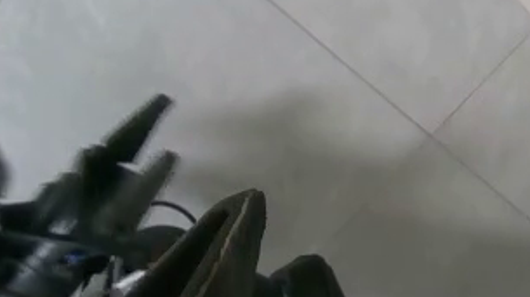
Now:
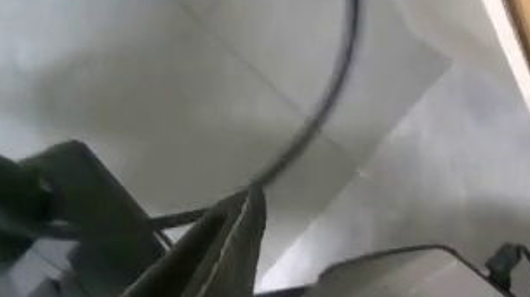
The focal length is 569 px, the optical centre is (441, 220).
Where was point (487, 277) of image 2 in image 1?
out of view
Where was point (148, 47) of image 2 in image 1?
[387, 165]
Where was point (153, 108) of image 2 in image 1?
[387, 214]
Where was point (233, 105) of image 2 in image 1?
[458, 211]
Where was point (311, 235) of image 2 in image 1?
out of view
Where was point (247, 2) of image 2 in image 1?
[478, 122]
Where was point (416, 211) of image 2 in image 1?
out of view
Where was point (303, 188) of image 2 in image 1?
[519, 285]
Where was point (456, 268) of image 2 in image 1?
out of view
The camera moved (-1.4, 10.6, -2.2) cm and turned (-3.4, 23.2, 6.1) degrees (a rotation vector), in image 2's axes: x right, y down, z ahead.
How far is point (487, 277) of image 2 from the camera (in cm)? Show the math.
Match in image 1: out of view, so can't triangulate
Depth ≈ 60.7 cm
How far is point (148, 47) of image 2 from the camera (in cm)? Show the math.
Match in image 1: (387, 165)
Lens distortion: small
With the camera's turn undone = (387, 165) rotated by (3.4, -23.2, -6.1) degrees = (121, 141)
Shift in y = 141 - 47 = 94 px
Pixels from centre = 141 - 220 = -79 px
Depth = (focal length × move down - pixels from centre × move ahead) / shift = (569 × 10.6 - (-79) × (-2.2)) / 94 = (6031.4 - 173.8) / 94 = 5857.6 / 94 = 62.3 cm
